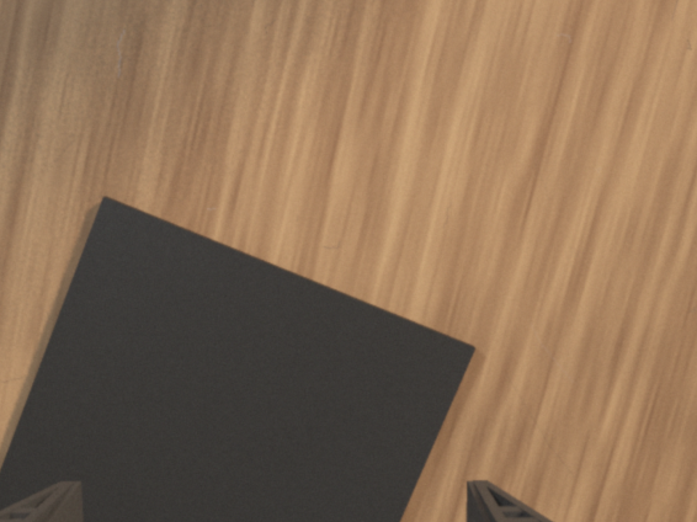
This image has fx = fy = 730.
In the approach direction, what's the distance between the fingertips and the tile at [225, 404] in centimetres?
It's 7 centimeters.
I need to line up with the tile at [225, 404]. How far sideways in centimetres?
For the tile at [225, 404]: 2 centimeters left.
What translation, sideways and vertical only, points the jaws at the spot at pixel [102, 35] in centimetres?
The offset is 5 centimeters left and 9 centimeters up.
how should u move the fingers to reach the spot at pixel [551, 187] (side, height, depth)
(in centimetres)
That's 7 centimeters right, 5 centimeters up and 7 centimeters forward.
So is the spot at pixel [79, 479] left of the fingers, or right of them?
Left!
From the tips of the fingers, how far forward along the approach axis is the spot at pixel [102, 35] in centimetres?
About 8 centimeters along the axis.
